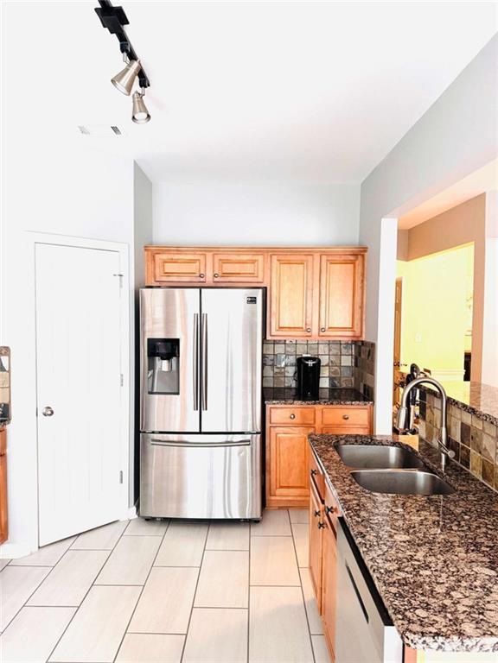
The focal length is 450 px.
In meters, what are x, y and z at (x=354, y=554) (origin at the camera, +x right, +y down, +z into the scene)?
(0.35, 0.74, 1.49)

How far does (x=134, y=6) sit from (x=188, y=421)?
2.57 meters

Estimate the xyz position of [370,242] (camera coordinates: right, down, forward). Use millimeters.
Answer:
(1011, -745, 3738)

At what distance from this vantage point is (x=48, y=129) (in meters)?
3.00

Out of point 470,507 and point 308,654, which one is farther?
point 308,654

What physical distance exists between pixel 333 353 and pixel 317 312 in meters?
0.57

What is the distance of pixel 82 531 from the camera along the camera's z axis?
327 centimetres

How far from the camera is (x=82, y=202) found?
3.23m

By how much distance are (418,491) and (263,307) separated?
2015mm

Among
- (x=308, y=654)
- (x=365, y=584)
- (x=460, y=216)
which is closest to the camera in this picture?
(x=365, y=584)

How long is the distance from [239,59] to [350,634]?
2.35 meters

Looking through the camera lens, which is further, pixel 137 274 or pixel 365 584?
pixel 137 274

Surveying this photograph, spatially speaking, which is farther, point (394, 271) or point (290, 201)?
point (290, 201)

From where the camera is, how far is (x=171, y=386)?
3.43 meters

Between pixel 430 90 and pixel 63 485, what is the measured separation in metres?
3.35

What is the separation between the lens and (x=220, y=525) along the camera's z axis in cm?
346

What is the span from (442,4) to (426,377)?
4.84 feet

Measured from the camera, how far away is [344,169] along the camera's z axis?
145 inches

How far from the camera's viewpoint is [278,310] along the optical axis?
3855 mm

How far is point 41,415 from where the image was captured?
10.1 feet

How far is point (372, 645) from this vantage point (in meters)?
1.23

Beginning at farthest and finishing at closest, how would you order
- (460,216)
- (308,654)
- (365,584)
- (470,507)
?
(460,216)
(308,654)
(470,507)
(365,584)

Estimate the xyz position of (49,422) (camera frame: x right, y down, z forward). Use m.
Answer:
(-1.38, 0.63, 3.11)
